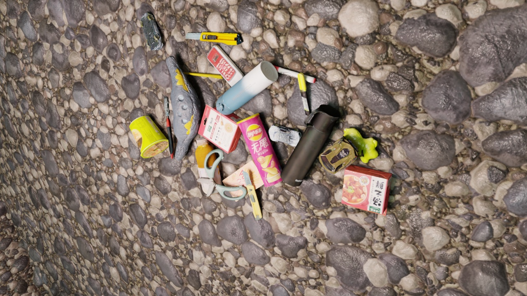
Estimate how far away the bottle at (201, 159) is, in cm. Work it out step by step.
Opposite edges: (201, 136), (211, 194)
Actual size parallel to the image plane: about 19.3 cm
Size in the image = sqrt((211 - 201)^2 + (194 - 136)^2) = 59 px
Focal length: about 380 px
Distance from the camera = focal length * actual size / size in the image = 380 * 19.3 / 59 = 124.3 cm
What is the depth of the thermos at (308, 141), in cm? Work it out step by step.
Opposite edges: (329, 105), (288, 184)
Actual size parallel to the image plane: about 24.3 cm
Size in the image = sqrt((329 - 288)^2 + (184 - 105)^2) = 89 px
Distance from the camera = focal length * actual size / size in the image = 380 * 24.3 / 89 = 103.8 cm
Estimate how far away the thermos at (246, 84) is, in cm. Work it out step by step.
Opposite edges: (219, 112), (274, 66)
Actual size parallel to the image plane: about 20.4 cm
Size in the image = sqrt((274 - 219)^2 + (112 - 66)^2) = 72 px
Distance from the camera = focal length * actual size / size in the image = 380 * 20.4 / 72 = 107.7 cm
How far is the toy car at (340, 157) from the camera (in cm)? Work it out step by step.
Opposite edges: (323, 167), (353, 144)
Actual size parallel to the image plane: about 9.9 cm
Size in the image = sqrt((353 - 323)^2 + (167 - 144)^2) = 38 px
Distance from the camera = focal length * actual size / size in the image = 380 * 9.9 / 38 = 99.0 cm
